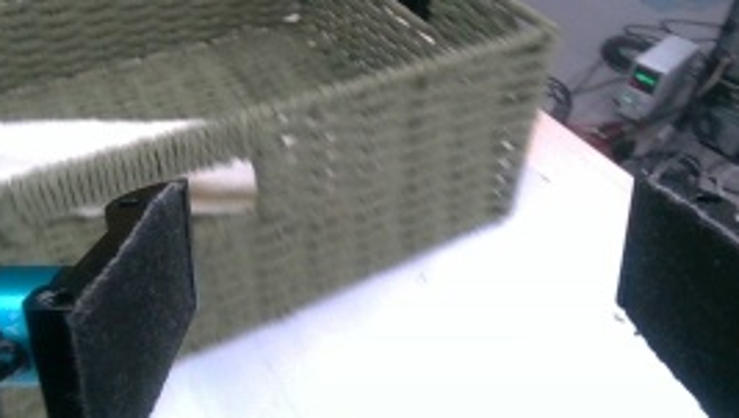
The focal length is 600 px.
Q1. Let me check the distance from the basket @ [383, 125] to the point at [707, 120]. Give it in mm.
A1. About 1468mm.

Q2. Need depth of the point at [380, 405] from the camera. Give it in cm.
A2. It's about 26.9cm away.

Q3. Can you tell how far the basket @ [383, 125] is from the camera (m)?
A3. Close to 0.257m.

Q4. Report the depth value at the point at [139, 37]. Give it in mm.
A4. Looks like 436mm.

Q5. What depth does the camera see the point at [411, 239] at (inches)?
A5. Close to 12.5in.

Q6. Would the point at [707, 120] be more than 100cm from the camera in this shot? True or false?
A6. true

